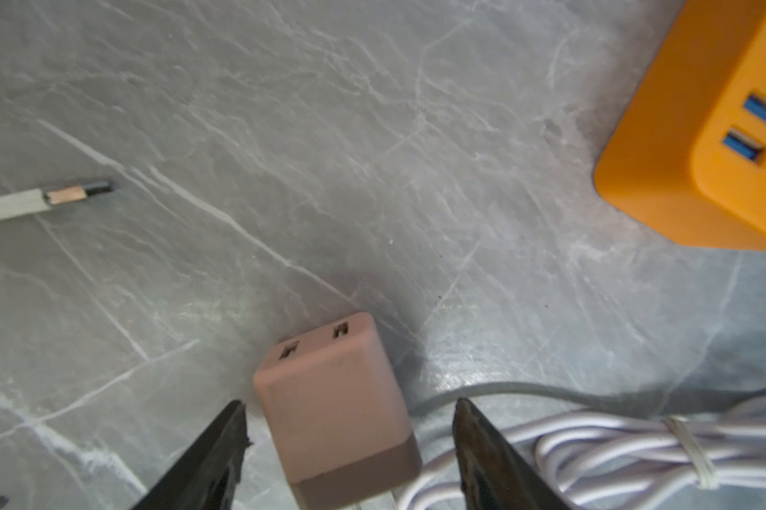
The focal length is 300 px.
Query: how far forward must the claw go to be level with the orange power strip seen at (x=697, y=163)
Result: 1.7 cm.
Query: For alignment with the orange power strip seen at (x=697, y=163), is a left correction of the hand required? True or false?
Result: False.
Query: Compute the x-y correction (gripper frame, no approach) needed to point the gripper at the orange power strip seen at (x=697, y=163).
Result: Right by 9.0 cm; up by 7.0 cm.
